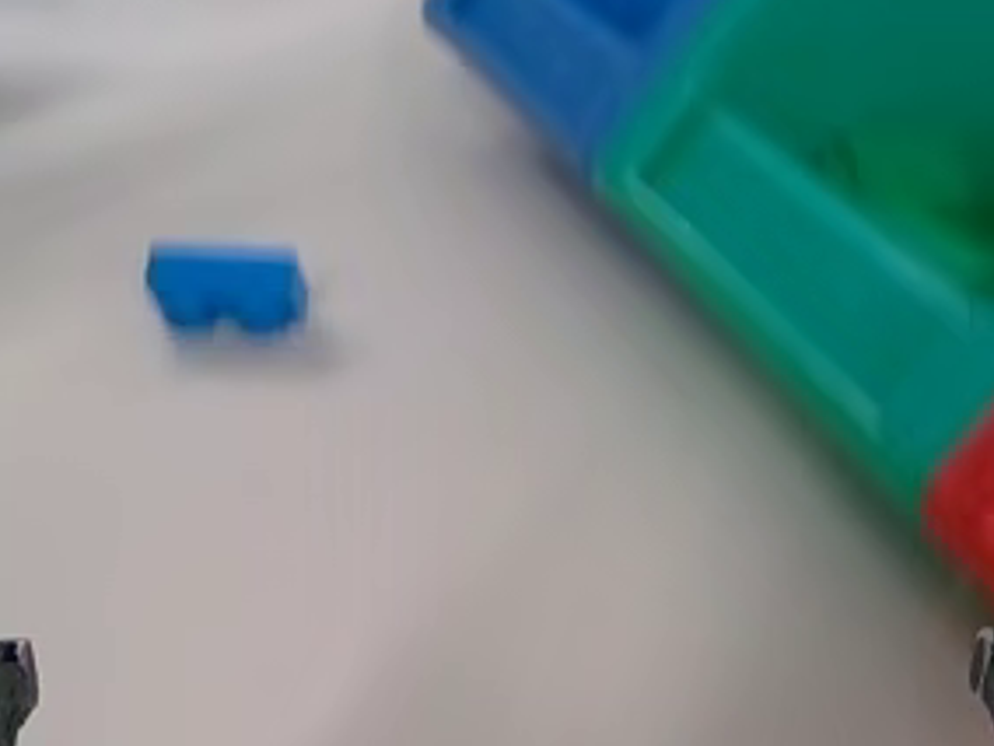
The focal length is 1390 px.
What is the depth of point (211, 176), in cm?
35.6
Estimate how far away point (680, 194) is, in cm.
25.8
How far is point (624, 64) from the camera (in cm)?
28.1
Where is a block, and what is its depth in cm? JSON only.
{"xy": [225, 285], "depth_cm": 27.9}
